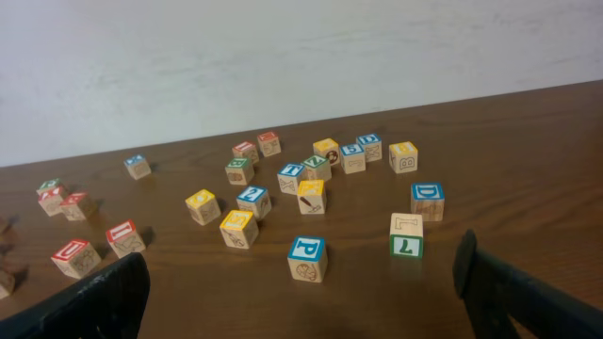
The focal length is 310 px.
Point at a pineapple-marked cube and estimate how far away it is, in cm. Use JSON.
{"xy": [405, 226], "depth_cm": 29.3}
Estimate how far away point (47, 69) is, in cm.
57.8
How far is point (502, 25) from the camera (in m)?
0.52
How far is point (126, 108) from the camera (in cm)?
61.2
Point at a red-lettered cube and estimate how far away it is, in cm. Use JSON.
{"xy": [76, 258], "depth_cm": 33.8}
